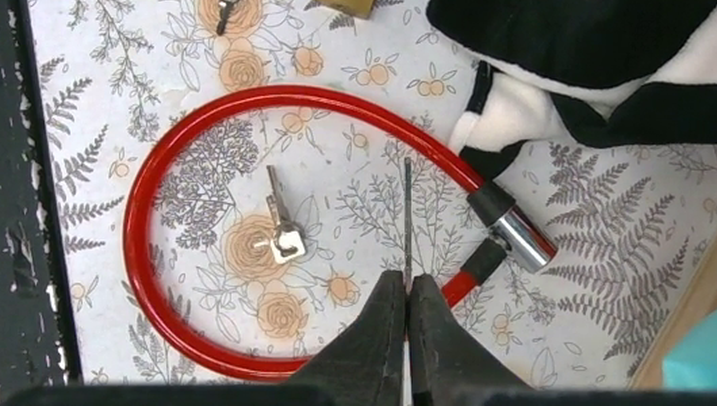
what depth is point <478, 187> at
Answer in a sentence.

From the lens, point <478, 187> is about 0.343 m away.

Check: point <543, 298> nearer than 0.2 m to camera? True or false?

false

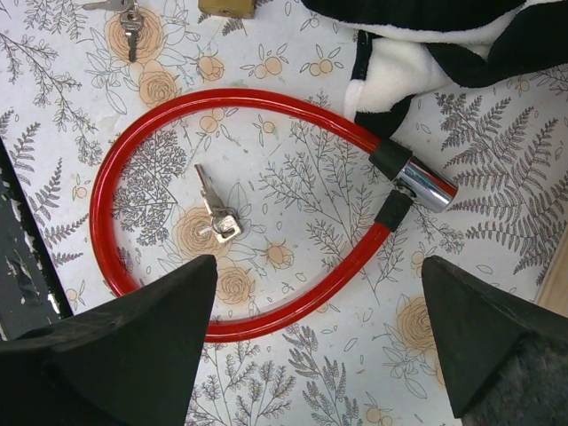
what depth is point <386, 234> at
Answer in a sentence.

From the lens, point <386, 234> is about 0.253 m away.

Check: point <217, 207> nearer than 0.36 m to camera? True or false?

true

